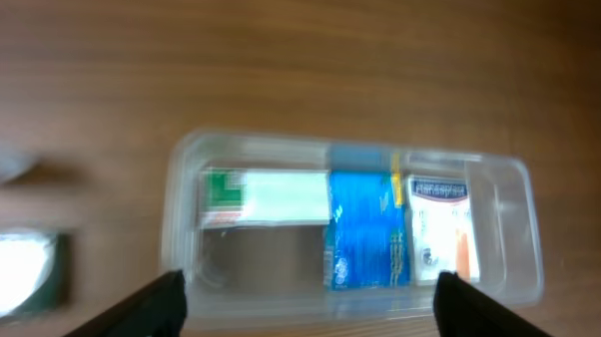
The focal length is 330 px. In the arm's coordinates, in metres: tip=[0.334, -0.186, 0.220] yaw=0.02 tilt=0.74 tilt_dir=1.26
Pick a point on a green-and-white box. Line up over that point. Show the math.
Green-and-white box: pixel (264, 195)
Where the gripper would land: (241, 261)
Error right in the image ≈ 0.013 m
Error up in the image ≈ 0.059 m
Image right, in the arm's axes = (cos(yaw), sin(yaw)) = (cos(0.02), sin(0.02)) = (1.000, 0.020)
Image up, in the arm's axes = (-sin(yaw), cos(yaw)) = (-0.020, 1.000)
Move = error right × image right + error up × image up = 0.013 × (1.000, 0.020) + 0.059 × (-0.020, 1.000) = (0.012, 0.059) m
Goal = tip + move = (0.334, -0.186) + (0.012, 0.059) = (0.346, -0.127) m
Distance to move = √(0.012² + 0.059²) = 0.060 m
Lined up to begin with (within 0.02 m)? 0.060 ≥ 0.02, so no
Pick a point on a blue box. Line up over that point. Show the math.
Blue box: pixel (366, 227)
Where the gripper would land: (241, 261)
Error right in the image ≈ 0.115 m
Error up in the image ≈ 0.033 m
Image right, in the arm's axes = (cos(yaw), sin(yaw)) = (cos(0.02), sin(0.02)) = (1.000, 0.020)
Image up, in the arm's axes = (-sin(yaw), cos(yaw)) = (-0.020, 1.000)
Move = error right × image right + error up × image up = 0.115 × (1.000, 0.020) + 0.033 × (-0.020, 1.000) = (0.114, 0.035) m
Goal = tip + move = (0.334, -0.186) + (0.114, 0.035) = (0.448, -0.151) m
Distance to move = √(0.114² + 0.035²) = 0.119 m
Lined up to begin with (within 0.02 m)? 0.119 ≥ 0.02, so no
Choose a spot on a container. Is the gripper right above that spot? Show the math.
Container: pixel (511, 283)
Where the gripper would land: (241, 261)
Error right in the image ≈ 0.329 m
Error up in the image ≈ -0.028 m
Image right, in the arm's axes = (cos(yaw), sin(yaw)) = (cos(0.02), sin(0.02)) = (1.000, 0.020)
Image up, in the arm's axes = (-sin(yaw), cos(yaw)) = (-0.020, 1.000)
Move = error right × image right + error up × image up = 0.329 × (1.000, 0.020) + (-0.028) × (-0.020, 1.000) = (0.330, -0.021) m
Goal = tip + move = (0.334, -0.186) + (0.330, -0.021) = (0.664, -0.207) m
Distance to move = √(0.330² + (-0.021)²) = 0.331 m
Lined up (within 0.02 m)? 0.331 ≥ 0.02, so no
